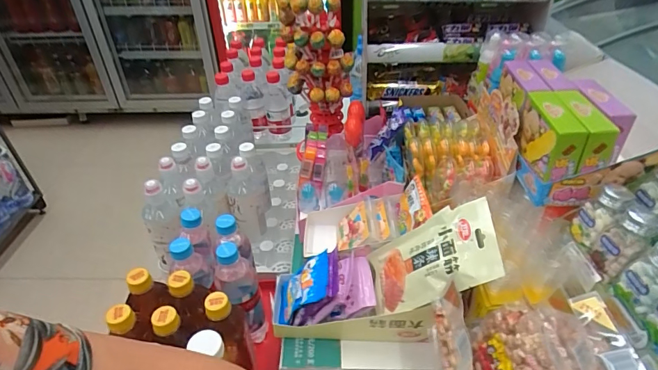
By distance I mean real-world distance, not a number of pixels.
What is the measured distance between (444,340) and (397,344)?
171mm

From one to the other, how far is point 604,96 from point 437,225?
258mm

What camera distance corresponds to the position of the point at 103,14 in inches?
91.02

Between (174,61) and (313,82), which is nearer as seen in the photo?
(313,82)

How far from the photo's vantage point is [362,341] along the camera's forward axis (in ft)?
1.806

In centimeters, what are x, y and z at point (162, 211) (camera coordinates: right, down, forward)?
(-29.1, 4.6, 73.2)

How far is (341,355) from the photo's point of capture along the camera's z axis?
1.771 ft

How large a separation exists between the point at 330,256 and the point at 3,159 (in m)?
1.882

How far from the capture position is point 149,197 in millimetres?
710

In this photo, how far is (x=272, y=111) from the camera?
101.3 cm

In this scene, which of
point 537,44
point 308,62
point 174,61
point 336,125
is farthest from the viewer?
point 174,61

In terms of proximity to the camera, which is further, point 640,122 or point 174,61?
point 174,61

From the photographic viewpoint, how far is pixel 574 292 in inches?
17.55

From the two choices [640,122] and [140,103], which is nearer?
[640,122]

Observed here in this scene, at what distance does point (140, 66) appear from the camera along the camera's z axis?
243.5cm

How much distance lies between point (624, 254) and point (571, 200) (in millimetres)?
94

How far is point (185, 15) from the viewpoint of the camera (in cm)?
218.3

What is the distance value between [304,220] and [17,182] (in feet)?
5.851

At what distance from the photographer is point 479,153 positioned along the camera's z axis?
2.037 feet

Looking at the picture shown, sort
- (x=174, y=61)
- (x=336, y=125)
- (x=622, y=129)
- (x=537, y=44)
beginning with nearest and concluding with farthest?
(x=622, y=129)
(x=537, y=44)
(x=336, y=125)
(x=174, y=61)

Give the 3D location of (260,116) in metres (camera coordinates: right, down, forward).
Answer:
(-0.168, -0.168, 1.026)

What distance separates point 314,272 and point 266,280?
0.254 m

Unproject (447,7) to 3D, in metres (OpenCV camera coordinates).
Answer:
(0.216, -0.324, 0.762)
